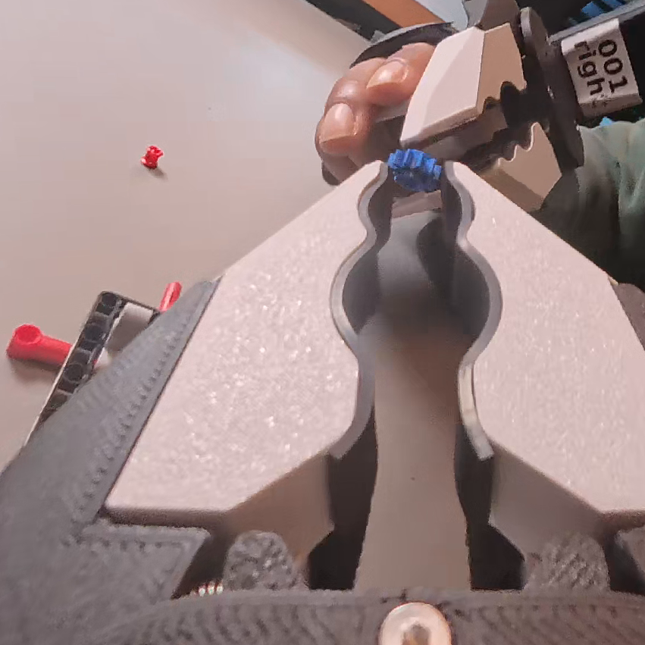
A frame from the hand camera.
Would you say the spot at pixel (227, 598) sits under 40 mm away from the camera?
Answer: No
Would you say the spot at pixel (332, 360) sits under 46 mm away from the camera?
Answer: No
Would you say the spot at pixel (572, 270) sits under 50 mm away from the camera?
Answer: No
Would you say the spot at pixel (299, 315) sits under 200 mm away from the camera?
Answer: Yes
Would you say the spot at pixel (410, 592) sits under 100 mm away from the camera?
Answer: Yes
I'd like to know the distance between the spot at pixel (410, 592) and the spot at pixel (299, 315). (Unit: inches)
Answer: 1.7 in
